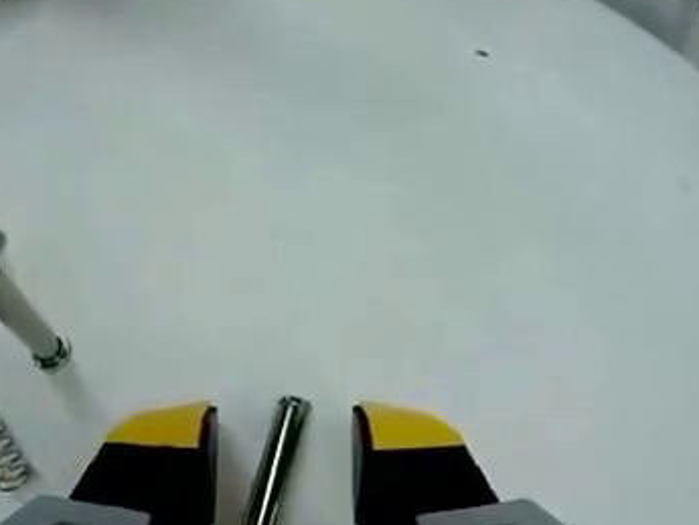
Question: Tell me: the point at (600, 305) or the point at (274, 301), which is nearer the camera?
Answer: The point at (274, 301)

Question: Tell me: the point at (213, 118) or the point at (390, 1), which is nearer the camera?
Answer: The point at (213, 118)

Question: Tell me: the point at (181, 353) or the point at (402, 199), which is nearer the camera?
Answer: The point at (181, 353)

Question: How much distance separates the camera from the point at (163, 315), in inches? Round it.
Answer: 6 inches

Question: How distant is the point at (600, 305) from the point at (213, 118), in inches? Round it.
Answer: 9 inches

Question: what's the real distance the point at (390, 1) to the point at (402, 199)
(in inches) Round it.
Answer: 11 inches

